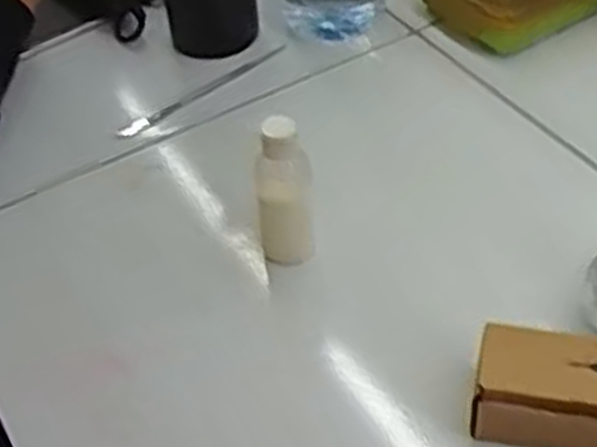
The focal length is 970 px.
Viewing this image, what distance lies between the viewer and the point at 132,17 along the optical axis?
2.504ft

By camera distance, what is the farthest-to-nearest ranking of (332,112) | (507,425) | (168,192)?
(332,112), (168,192), (507,425)

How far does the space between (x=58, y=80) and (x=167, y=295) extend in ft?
0.64

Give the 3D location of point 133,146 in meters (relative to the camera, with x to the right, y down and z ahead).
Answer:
(-0.119, -0.056, 0.698)

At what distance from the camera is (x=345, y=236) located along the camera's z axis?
2.189ft

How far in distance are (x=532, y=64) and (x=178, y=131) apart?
0.878ft

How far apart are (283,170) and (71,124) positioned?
22.1cm

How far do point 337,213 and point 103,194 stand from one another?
0.528 feet

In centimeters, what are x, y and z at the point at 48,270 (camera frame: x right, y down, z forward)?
(-16.9, 3.2, 65.3)

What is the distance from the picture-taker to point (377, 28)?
0.76 metres

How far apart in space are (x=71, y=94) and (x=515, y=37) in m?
0.34

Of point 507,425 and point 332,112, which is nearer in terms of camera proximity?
point 507,425

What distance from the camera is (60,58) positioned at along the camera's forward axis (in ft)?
2.47

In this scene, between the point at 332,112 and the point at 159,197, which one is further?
the point at 332,112

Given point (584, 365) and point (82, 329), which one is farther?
point (82, 329)

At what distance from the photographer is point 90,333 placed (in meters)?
0.67

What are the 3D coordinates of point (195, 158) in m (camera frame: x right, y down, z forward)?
(-0.075, -0.048, 0.703)

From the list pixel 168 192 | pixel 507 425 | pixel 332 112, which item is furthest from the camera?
pixel 332 112

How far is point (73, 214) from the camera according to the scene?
2.135 ft

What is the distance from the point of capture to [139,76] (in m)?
0.73

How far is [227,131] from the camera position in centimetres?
70.9

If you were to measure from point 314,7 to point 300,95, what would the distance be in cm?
10.0

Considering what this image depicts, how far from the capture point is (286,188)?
55.4cm
